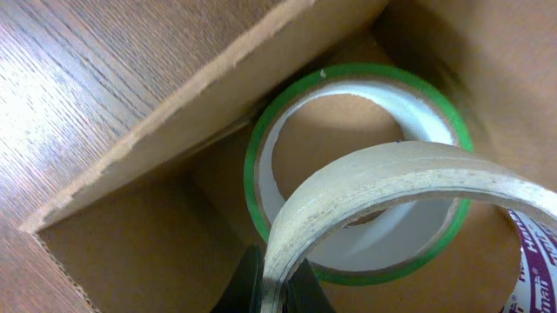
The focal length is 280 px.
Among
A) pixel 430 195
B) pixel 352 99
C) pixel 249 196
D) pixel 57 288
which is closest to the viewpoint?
pixel 430 195

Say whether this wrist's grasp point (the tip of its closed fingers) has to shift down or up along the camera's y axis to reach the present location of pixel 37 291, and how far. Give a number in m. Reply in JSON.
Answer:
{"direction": "down", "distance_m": 0.056}

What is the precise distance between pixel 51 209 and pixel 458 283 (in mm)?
198

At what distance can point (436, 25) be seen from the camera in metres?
0.148

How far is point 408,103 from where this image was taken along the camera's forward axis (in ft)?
0.377

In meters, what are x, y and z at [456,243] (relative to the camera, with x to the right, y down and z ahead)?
(0.104, 0.050, 0.162)

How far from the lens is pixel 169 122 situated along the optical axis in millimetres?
66

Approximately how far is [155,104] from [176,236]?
82 mm

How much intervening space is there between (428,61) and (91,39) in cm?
19.0

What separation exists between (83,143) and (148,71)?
0.201ft

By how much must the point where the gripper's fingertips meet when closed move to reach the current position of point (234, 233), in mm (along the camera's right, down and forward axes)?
(-25, 12, 76)

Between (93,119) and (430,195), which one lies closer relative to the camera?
(430,195)

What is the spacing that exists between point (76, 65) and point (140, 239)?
0.125 metres

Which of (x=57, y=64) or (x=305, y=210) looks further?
(x=57, y=64)

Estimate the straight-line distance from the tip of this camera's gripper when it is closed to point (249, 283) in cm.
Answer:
2.9

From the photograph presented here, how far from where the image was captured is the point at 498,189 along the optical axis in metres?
0.066

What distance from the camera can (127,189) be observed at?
10.1 centimetres

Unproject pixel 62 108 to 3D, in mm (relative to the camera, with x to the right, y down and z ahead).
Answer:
(-130, -29, 170)

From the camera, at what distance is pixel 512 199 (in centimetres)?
6.6

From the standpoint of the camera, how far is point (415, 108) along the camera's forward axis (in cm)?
11.4

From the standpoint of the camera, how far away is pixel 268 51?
6.8 centimetres

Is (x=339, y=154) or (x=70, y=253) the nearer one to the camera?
(x=70, y=253)

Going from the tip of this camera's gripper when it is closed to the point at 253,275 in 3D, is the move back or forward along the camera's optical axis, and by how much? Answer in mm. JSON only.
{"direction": "back", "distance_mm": 24}

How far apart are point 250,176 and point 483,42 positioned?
14.1 cm

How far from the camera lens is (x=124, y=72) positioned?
164 mm

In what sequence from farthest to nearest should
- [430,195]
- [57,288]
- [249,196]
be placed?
1. [57,288]
2. [249,196]
3. [430,195]

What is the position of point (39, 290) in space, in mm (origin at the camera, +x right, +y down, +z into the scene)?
(-158, 91, 188)
